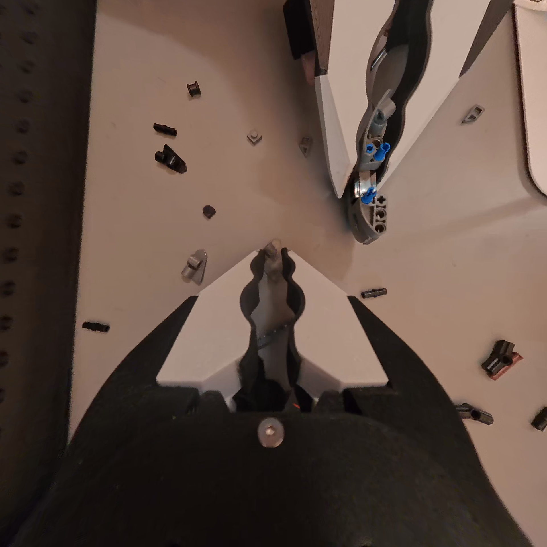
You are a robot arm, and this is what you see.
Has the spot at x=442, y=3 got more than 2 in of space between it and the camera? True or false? True.
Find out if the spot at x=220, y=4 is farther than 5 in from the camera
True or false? True.
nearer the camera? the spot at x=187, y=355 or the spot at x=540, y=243 spot at x=187, y=355
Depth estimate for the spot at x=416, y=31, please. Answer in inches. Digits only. 4.1
